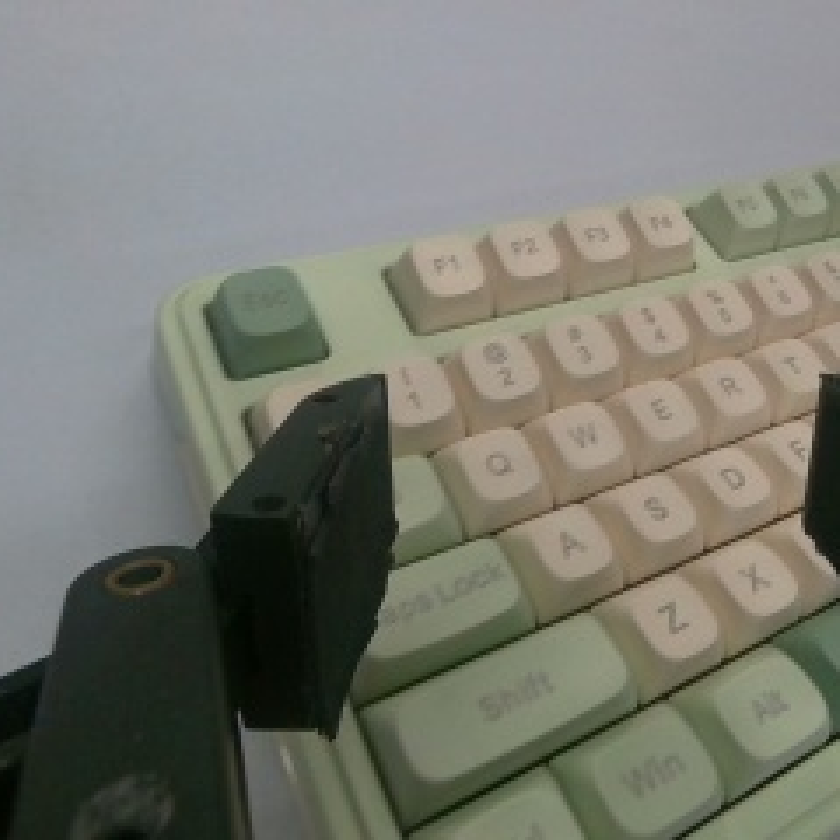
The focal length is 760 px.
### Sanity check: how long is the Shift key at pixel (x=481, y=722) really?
0.039 m

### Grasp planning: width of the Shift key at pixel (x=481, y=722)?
0.017 m

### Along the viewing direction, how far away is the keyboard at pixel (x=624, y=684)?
0.118 m

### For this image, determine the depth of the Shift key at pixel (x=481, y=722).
0.111 m

